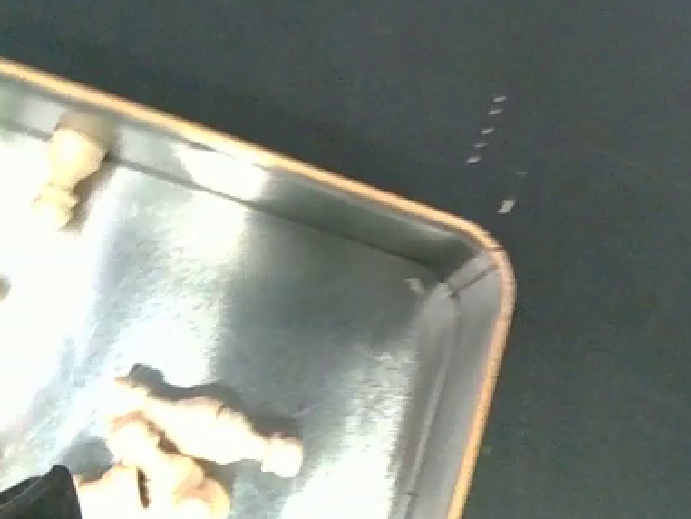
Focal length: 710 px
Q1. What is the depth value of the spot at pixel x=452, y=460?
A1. 20 cm

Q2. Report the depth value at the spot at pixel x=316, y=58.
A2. 26 cm

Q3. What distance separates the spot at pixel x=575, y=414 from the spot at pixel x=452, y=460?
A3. 6 cm

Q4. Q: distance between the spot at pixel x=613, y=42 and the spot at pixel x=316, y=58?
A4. 12 cm

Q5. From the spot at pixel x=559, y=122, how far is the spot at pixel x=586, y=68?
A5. 3 cm

